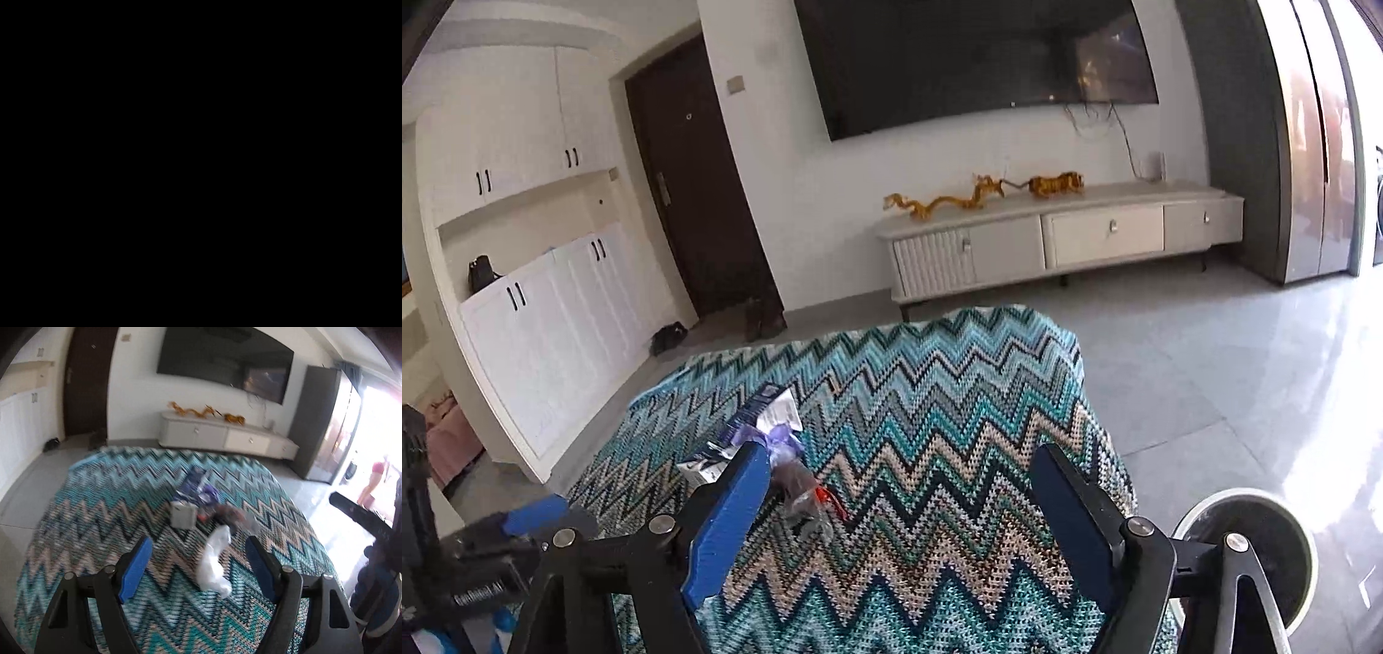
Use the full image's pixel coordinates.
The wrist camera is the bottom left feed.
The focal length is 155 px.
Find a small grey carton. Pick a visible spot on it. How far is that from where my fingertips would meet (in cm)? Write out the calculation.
Where the fingertips would meet: at (198, 536), depth ≈ 13.1 cm
Small grey carton: at (183, 516), depth ≈ 23.2 cm
Forward = object depth − fingertip depth = 23.2 − 13.1 = 10.1 cm
Right of the fingertips ≈ -2.4 cm
Down from the fingertips ≈ -0.6 cm
Total distance = √(forward² + right² + down²) = √(10.1² + (-2.4)² + (-0.6)²) = 10.4 cm
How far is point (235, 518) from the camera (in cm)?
26.5
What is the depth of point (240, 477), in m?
0.42
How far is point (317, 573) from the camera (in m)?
0.21
